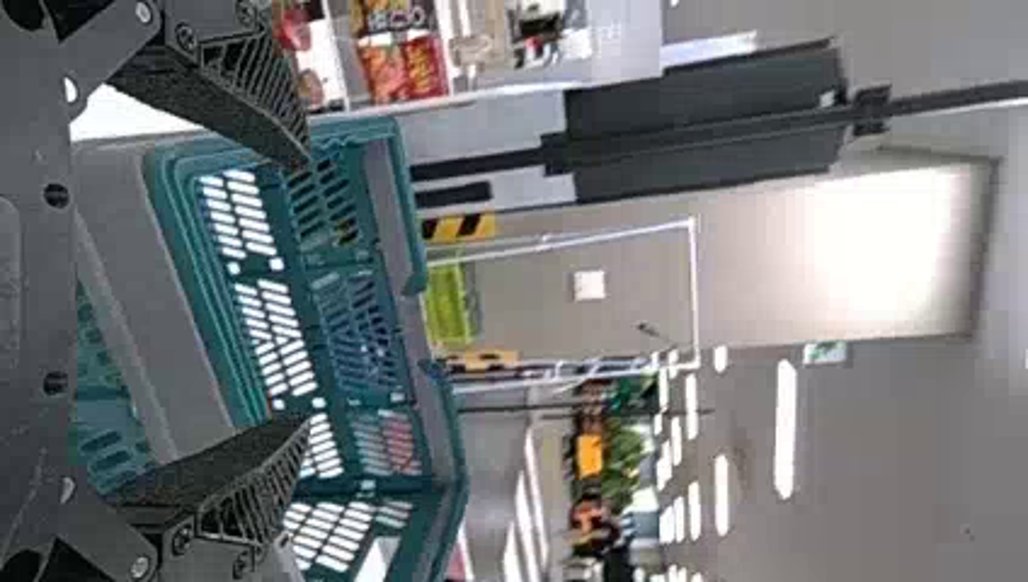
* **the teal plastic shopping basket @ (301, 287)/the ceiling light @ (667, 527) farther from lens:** ceiling light
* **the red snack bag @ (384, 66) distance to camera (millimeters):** 1422
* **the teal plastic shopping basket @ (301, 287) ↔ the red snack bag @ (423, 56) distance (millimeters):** 1107
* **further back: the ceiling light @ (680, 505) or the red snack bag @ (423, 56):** ceiling light
